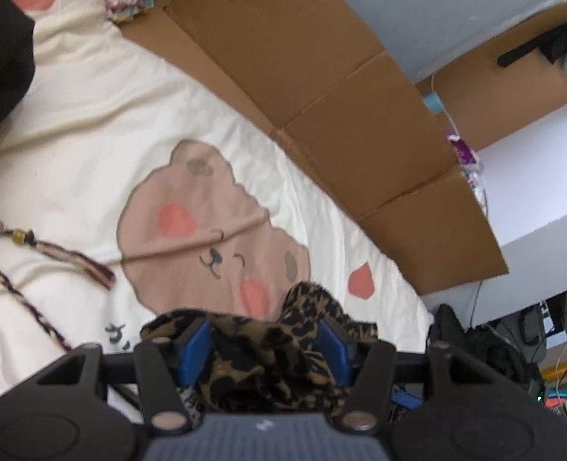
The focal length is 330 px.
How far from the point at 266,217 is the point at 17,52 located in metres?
0.305

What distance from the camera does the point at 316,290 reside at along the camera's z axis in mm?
335

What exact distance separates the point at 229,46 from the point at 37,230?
0.453m

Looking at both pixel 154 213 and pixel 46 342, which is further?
pixel 154 213

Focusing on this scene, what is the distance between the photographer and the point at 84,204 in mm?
220

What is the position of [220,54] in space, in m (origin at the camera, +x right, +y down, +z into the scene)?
(-0.106, -0.312, 0.507)

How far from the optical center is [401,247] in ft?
1.938

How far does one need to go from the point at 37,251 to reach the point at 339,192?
0.508 meters

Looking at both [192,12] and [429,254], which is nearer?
[192,12]

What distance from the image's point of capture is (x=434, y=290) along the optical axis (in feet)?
1.983

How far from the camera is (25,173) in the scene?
18.8 cm

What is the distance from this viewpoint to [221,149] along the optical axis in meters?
0.364

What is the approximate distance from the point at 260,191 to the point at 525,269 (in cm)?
55.7

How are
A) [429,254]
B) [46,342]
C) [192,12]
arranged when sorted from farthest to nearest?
[429,254], [192,12], [46,342]

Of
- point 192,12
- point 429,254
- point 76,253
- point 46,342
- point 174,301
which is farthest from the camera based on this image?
point 429,254

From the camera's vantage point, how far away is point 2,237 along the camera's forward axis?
0.163m

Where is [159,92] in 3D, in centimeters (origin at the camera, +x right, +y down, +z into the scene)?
(-13.5, -15.5, 32.1)

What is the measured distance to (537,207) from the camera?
511 millimetres

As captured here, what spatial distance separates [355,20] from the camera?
1.379 feet

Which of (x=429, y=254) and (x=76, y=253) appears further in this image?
(x=429, y=254)

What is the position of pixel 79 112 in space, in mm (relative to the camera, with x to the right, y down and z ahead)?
(-179, -108, 235)

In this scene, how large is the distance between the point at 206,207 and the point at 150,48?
275mm

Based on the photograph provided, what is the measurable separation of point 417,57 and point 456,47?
76 mm
